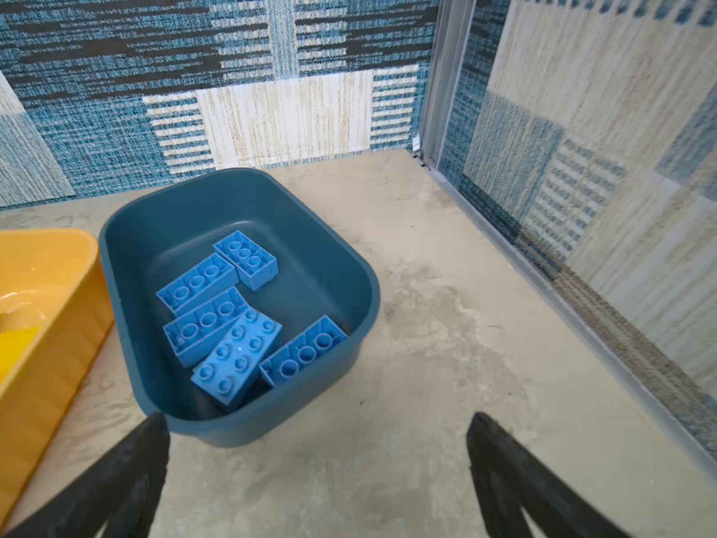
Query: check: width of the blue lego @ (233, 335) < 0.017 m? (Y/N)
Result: N
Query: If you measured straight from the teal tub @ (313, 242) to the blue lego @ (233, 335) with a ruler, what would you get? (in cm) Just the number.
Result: 11
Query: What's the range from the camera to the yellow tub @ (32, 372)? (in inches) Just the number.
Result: 7
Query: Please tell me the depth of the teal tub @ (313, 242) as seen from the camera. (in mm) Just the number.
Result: 277
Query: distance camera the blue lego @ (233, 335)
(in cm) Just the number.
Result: 22
